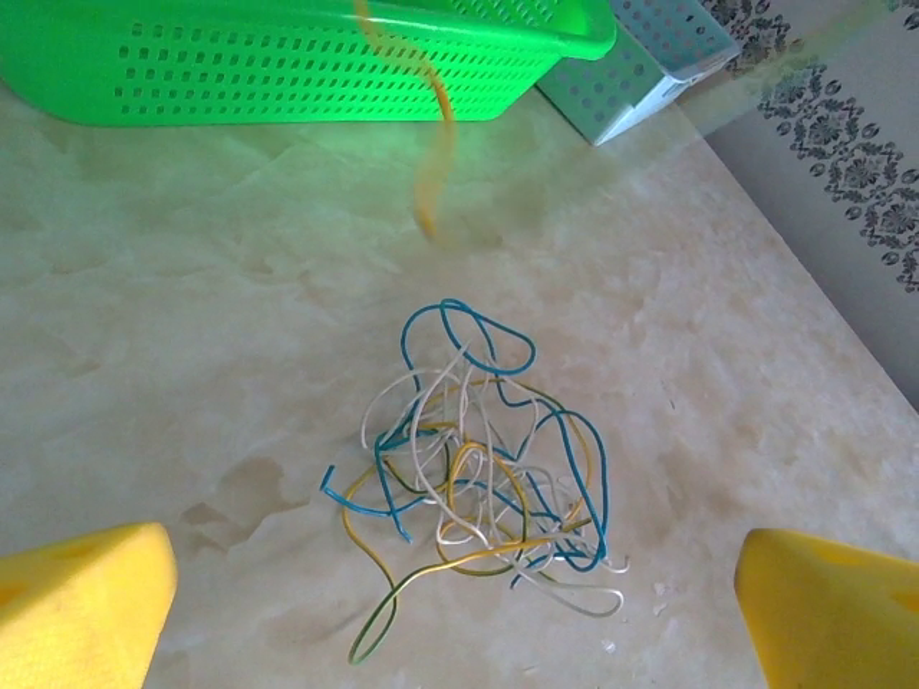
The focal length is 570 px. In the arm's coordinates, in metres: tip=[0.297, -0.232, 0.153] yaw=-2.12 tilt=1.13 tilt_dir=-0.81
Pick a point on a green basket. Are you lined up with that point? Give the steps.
Green basket: at (94, 61)
Where the gripper would land if it went straight down: (259, 647)
Offset right in the image: about -0.114 m
Offset up in the image: about 0.190 m
Image right, in the arm's axes = (cos(yaw), sin(yaw)) = (cos(-2.12), sin(-2.12)) = (-0.522, -0.853)
Image up, in the arm's axes = (-sin(yaw), cos(yaw)) = (0.853, -0.522)
Move = offset right * image right + offset up * image up = -0.114 * (-0.522, -0.853) + 0.190 * (0.853, -0.522) = (0.222, -0.002) m
Goal = tip + move = (0.297, -0.232) + (0.222, -0.002) = (0.519, -0.234) m
Length of the move = sqrt(0.222^2 + (-0.002)^2) = 0.222 m
Lined up (within 0.02 m)? 0.222 >= 0.02, so no
